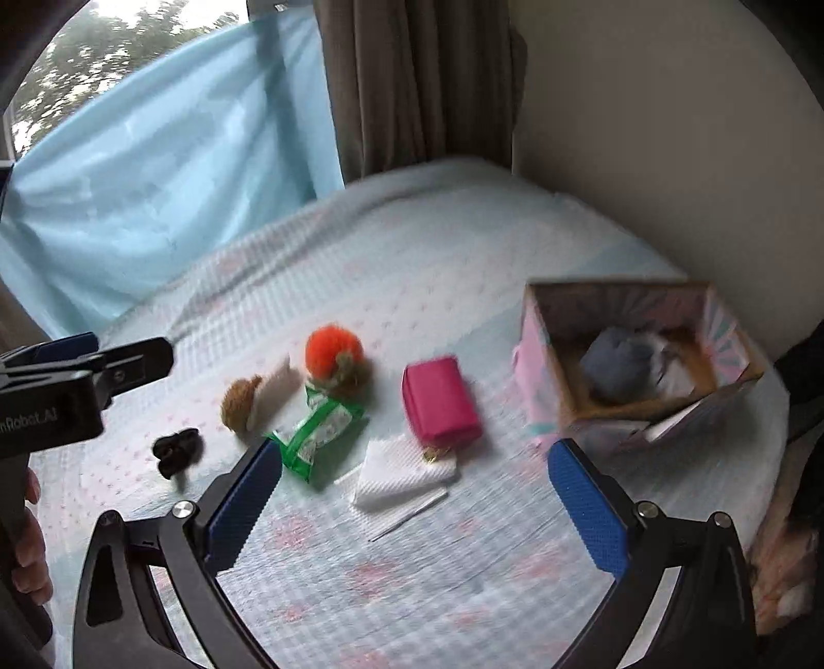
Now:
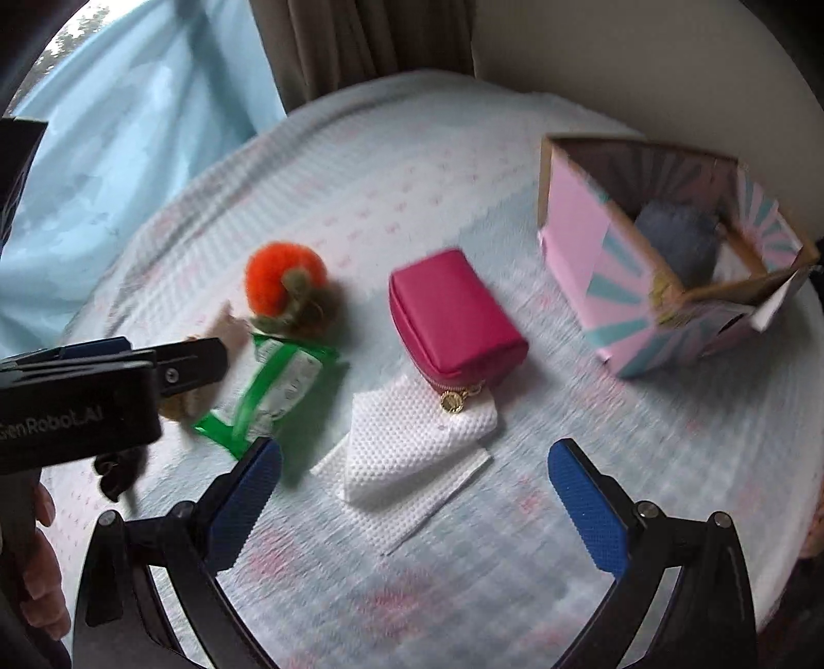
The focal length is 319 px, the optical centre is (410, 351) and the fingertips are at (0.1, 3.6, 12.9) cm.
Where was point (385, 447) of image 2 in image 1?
[383, 475]
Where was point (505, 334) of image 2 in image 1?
[468, 420]
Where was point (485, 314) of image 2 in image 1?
[459, 405]
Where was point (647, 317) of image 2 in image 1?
[556, 424]
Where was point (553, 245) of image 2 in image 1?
[522, 358]
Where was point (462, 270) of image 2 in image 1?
[451, 373]
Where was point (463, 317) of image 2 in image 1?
[445, 405]
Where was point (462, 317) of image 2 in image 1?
[444, 405]
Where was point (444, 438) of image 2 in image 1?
[420, 475]
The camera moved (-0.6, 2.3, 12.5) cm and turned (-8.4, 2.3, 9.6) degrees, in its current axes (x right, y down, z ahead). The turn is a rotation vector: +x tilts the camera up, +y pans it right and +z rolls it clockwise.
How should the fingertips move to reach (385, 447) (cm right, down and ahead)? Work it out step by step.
In image 1: (383, 475)
Lens distortion: too large to triangulate
Depth: about 19.0 cm
Right of the camera: about -1.6 cm
Down from the camera: about 5.9 cm
From the fingertips = (right, down, depth) - fingertips = (-1.6, 5.9, 19.0) - (0.1, 3.6, 12.9) = (-1.7, 2.3, 6.1) cm
Is that point where the fingertips would close? no
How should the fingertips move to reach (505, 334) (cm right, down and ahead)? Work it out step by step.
In image 1: (468, 420)
Lens distortion: small
Without the rotation = (468, 420) rotated by (8.4, -2.3, -9.6) degrees = (461, 363)
Disparity in x = 461 - 505 = -44 px
Pixels from centre = 461 - 410 = 51 px
Depth = (focal length * move right - pixels from centre * move ahead) / disparity = (319 * (-0.6) - 51 * 12.5) / (-44) = (-191.4 - 637.5) / (-44) = -828.9 / (-44) = 18.8 cm
Right of the camera: about 5.8 cm
Down from the camera: about -1.0 cm
From the fingertips = (right, down, depth) - fingertips = (5.8, -1.0, 18.8) - (0.1, 3.6, 12.9) = (5.7, -4.6, 5.9) cm
Is that point where the fingertips would close? no
